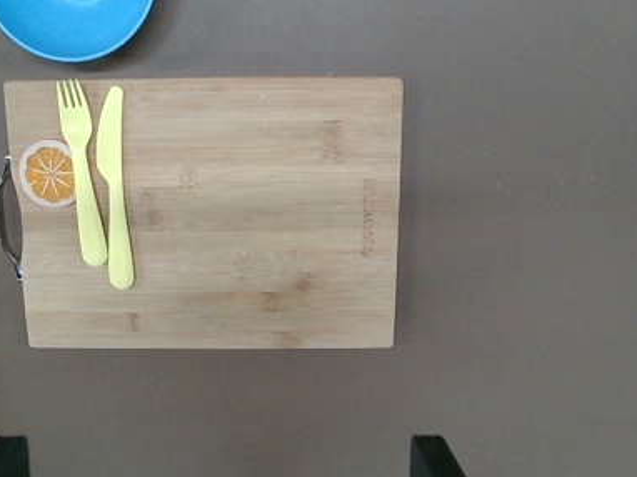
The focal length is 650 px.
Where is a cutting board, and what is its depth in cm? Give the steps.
Position in the image: (265, 180)
Endpoints: (20, 213), (397, 213)
Span in the image = 397 - 20 = 377 px
Real span ≈ 32.3 cm
Depth = focal length × real span / span in the image = 650 × 32.3 / 377 = 55.7 cm
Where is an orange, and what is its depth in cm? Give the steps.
Position in the image: (47, 180)
Endpoints: (46, 140), (46, 205)
Span in the image = 205 - 140 = 65 px
Real span ≈ 5.5 cm
Depth = focal length × real span / span in the image = 650 × 5.5 / 65 = 55.0 cm
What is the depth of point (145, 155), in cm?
54.4
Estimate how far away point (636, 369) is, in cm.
59.3
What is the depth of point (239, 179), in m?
0.547
